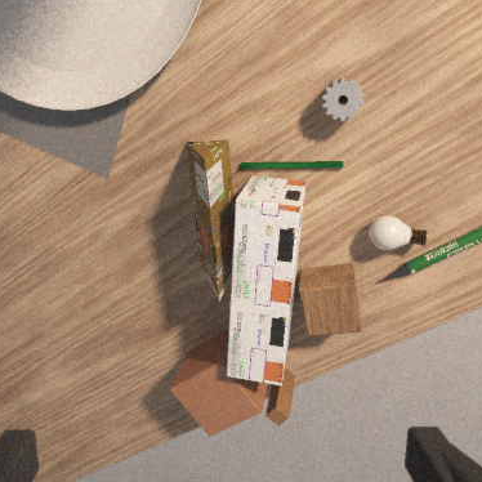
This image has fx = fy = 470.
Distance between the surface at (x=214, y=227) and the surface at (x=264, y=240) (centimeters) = 3.5
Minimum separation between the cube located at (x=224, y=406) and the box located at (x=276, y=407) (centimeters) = 0.5
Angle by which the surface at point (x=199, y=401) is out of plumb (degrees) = 90
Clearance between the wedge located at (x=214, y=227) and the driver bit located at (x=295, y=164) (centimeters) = 0.9
